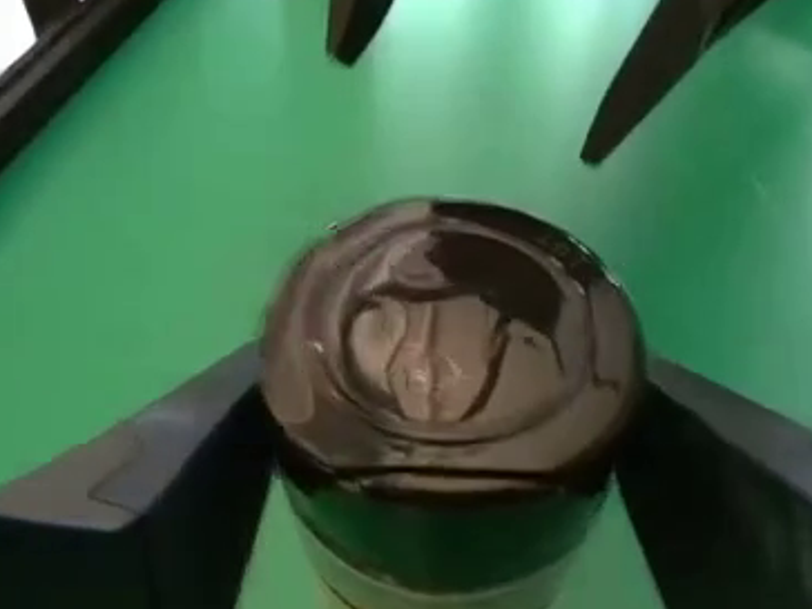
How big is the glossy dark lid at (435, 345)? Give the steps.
Actual span ≈ 4.4 cm
Edge pixels: (266, 345), (639, 345)
Span in pixels = 639 - 266 = 373 px
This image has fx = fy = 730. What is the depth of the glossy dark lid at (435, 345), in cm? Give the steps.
Depth = focal length × actual span / span in pixels = 730 × 4.4 / 373 = 8.6 cm
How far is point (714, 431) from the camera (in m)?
0.075
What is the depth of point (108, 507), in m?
0.058
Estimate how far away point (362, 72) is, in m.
0.303
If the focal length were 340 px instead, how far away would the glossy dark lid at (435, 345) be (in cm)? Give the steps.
Depth = focal length × actual span / span in pixels = 340 × 4.4 / 373 = 4.0 cm
